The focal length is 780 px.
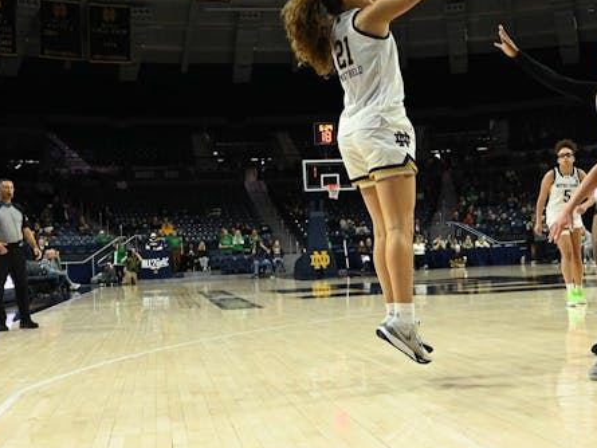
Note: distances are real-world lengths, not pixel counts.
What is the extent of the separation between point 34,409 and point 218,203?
29921mm

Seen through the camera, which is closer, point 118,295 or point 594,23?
point 118,295

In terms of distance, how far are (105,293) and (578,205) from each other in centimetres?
1462

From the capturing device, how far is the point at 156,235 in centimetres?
2759

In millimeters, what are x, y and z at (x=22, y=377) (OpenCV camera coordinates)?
(-1706, 954, 4971)

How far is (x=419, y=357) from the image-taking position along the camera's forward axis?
3.96 meters

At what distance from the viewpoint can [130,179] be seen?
1318 inches

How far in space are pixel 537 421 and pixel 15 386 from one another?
9.98ft

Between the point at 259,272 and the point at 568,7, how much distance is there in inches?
569

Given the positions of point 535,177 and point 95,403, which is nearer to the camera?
point 95,403

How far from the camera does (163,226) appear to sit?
30.4 metres

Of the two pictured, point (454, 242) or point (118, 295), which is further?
point (454, 242)

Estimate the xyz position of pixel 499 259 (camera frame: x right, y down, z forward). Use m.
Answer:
(6.16, 1.08, 23.30)

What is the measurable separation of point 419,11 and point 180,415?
27.4m

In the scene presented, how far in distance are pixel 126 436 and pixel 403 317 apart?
1.56m

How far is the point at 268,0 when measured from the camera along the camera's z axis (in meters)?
27.0

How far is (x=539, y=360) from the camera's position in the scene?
452 centimetres

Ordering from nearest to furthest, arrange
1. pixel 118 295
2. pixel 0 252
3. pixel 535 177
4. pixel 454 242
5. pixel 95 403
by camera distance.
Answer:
pixel 95 403, pixel 0 252, pixel 118 295, pixel 454 242, pixel 535 177

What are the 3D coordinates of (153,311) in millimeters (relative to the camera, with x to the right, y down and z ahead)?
(-1931, 1181, 10634)

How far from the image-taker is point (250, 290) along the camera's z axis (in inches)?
621

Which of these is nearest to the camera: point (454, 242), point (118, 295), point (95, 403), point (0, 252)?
point (95, 403)

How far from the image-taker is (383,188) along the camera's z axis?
4090 millimetres

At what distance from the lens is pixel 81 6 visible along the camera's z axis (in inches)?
905
